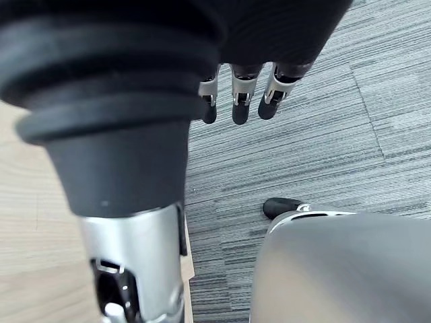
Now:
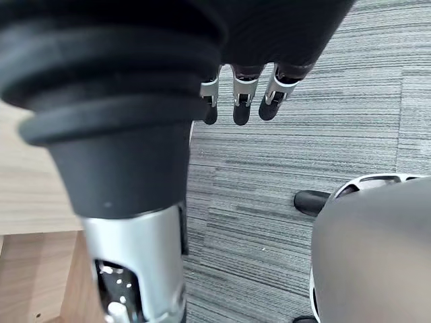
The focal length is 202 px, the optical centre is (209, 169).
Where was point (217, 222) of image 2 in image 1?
[235, 256]
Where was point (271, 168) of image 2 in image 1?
[269, 183]
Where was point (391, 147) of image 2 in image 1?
[369, 131]
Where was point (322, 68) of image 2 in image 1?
hidden
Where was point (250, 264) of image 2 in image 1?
hidden
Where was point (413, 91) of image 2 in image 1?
[365, 80]
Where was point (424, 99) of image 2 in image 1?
[378, 83]
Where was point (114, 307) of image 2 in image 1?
on the gripper
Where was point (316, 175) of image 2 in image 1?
[314, 177]
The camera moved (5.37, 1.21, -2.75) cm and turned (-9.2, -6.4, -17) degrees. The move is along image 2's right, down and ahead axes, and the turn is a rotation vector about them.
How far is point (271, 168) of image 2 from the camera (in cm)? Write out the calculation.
In image 1: (269, 183)
Lens distortion: small
Without the rotation = (269, 183) rotated by (9.2, 6.4, 17) degrees = (292, 172)
Shift in x = 292 - 271 = 21 px
Pixels from centre = 292 - 209 = 83 px
Depth = (focal length * move right - pixels from centre * move ahead) / shift = (202 * 5.37 - 83 * (-2.75)) / 21 = (1084.74 - (-228.25)) / 21 = 1312.99 / 21 = 62.5 cm
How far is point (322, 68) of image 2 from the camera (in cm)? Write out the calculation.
In image 1: hidden, so can't triangulate
Depth: about 63.5 cm
